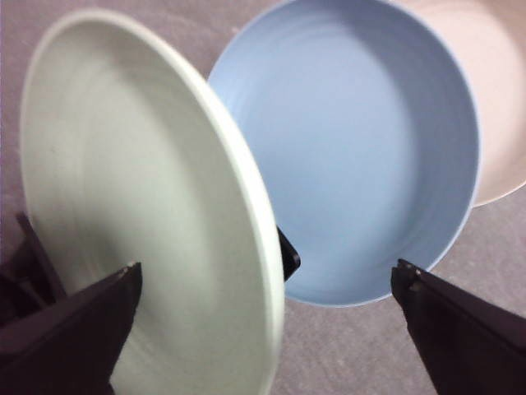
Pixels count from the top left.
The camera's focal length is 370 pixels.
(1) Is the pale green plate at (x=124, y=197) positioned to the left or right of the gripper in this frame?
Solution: left
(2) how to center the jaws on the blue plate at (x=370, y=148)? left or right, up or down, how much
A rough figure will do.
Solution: 7 centimeters to the right; 2 centimeters up
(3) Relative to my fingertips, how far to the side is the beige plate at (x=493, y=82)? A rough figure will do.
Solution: 19 centimeters to the right
